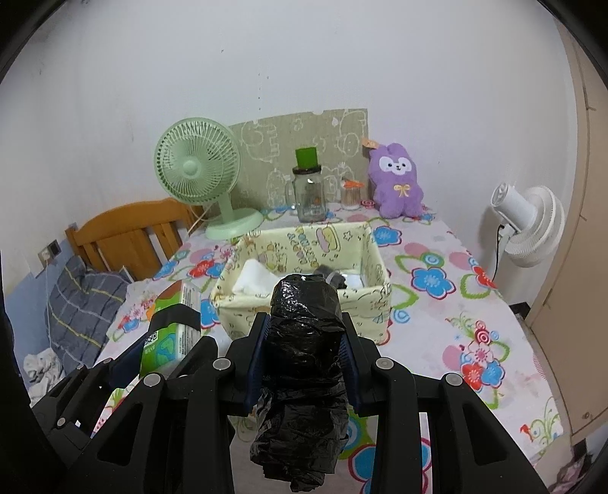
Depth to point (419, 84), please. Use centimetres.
Approx. 47.2 centimetres
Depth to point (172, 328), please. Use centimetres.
Approx. 13.1 centimetres
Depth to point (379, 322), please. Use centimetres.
Approx. 24.6 centimetres
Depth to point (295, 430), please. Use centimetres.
Approx. 7.9 centimetres
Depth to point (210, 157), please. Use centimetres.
Approx. 43.8 centimetres
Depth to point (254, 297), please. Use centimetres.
Approx. 23.4 centimetres
